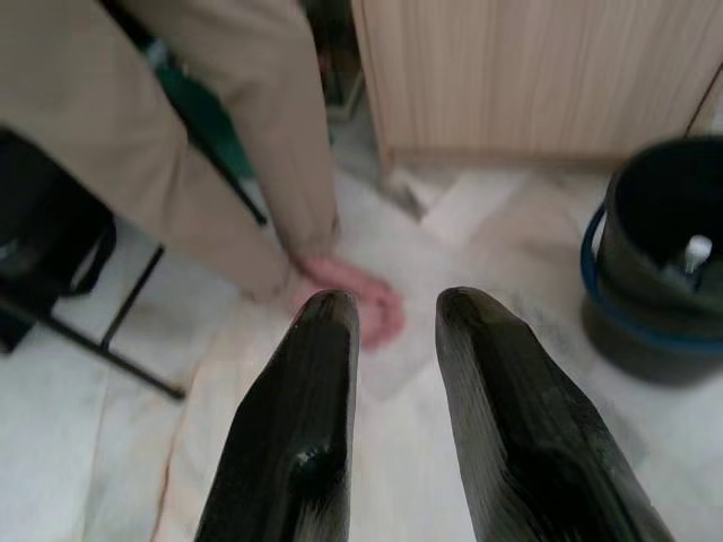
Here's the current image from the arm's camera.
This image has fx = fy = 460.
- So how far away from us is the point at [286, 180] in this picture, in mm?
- 670 mm
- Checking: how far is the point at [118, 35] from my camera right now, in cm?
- 43.1 cm
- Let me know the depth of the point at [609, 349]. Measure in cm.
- 73.1 cm
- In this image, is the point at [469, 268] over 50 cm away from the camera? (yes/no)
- yes
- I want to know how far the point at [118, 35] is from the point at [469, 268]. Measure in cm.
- 67.1 cm
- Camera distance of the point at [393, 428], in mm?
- 744 mm
